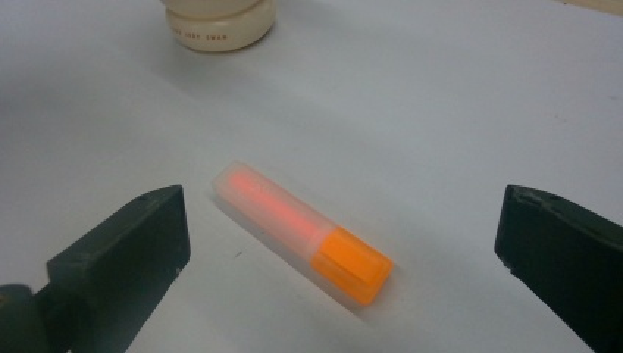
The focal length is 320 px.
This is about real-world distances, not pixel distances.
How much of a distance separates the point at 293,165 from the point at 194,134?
8.0 cm

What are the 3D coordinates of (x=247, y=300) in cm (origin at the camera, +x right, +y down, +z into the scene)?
(-3.3, 6.5, 16.6)

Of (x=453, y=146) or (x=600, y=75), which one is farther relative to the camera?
(x=600, y=75)

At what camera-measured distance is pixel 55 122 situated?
0.817ft

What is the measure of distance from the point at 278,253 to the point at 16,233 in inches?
6.41

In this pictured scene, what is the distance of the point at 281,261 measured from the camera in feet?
0.58

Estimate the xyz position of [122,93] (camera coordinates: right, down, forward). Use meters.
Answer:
(-0.158, -0.069, 0.267)

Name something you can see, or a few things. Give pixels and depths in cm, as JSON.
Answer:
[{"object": "orange highlighter", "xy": [301, 228], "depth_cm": 17.1}, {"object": "cream cup", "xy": [219, 21], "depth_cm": 26.4}]

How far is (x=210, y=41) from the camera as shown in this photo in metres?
0.27

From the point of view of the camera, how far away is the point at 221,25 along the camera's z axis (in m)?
0.27

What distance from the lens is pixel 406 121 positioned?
0.23m

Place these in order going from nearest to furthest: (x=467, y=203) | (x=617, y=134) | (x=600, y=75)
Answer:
(x=467, y=203) → (x=617, y=134) → (x=600, y=75)

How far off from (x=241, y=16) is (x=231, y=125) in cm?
10.1

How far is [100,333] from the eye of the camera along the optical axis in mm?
59

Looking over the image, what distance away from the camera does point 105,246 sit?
0.06m

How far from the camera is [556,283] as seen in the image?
7.1cm

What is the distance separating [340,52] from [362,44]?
23 millimetres

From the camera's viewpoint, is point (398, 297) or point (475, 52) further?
point (475, 52)
